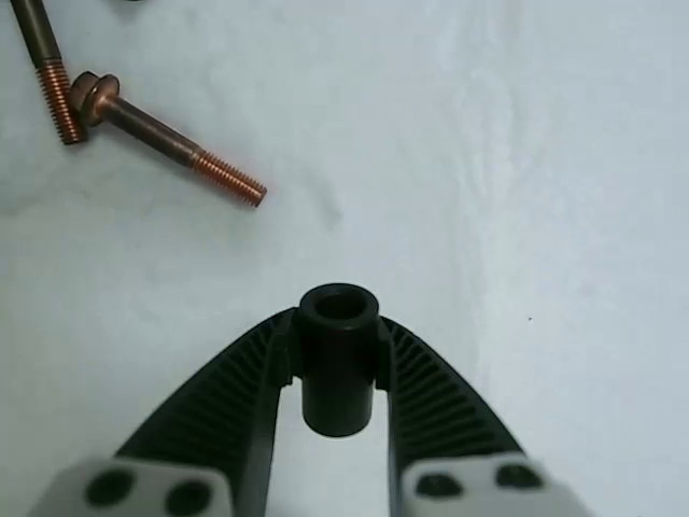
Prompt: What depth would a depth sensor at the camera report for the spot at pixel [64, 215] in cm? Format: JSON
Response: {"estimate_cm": 19}

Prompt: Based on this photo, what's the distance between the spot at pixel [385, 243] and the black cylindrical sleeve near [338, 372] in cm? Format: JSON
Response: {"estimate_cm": 8}

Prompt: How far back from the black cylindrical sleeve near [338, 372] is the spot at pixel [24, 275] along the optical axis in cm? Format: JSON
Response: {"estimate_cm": 7}

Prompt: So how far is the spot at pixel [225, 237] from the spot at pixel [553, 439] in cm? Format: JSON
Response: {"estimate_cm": 16}

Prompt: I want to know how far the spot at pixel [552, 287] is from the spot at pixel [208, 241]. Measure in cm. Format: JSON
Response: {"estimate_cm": 14}

